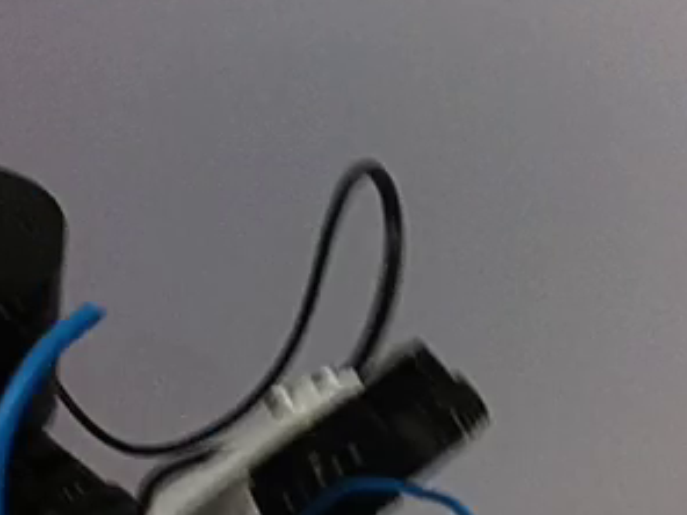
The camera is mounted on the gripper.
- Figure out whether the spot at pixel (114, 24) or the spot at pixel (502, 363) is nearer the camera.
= spot at pixel (114, 24)
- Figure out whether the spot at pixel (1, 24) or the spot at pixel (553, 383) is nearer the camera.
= spot at pixel (1, 24)
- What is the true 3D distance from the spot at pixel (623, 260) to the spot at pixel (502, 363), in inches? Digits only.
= 4.3
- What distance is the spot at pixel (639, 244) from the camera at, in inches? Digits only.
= 20.0
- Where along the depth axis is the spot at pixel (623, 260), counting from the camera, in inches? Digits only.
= 20.1
